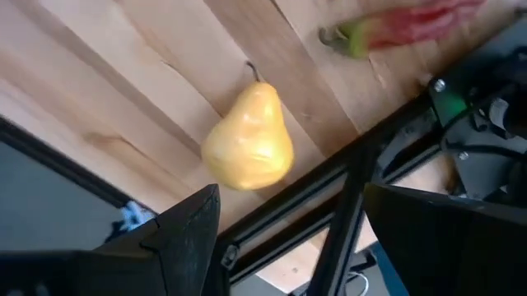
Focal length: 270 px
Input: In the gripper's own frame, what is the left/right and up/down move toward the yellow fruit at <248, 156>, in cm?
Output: left by 2.7 centimetres; down by 2.5 centimetres
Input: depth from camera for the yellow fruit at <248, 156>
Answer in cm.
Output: about 21.3 centimetres
